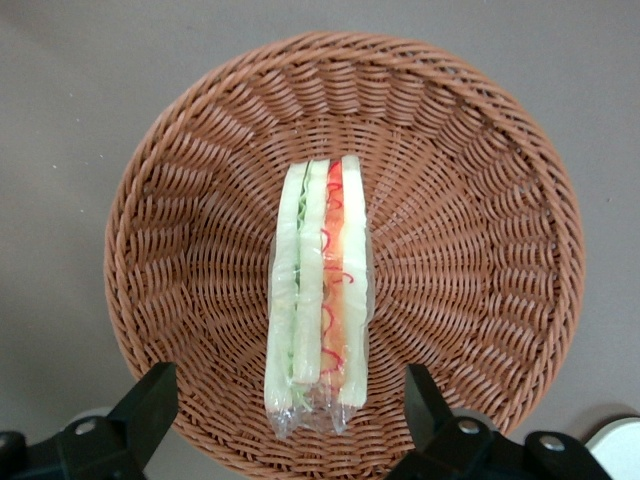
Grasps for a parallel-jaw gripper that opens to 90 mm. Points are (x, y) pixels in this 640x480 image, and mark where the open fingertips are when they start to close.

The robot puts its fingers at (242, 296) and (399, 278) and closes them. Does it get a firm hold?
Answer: Yes

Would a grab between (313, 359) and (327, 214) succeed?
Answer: No

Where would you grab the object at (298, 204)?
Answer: [[245, 291], [396, 286]]

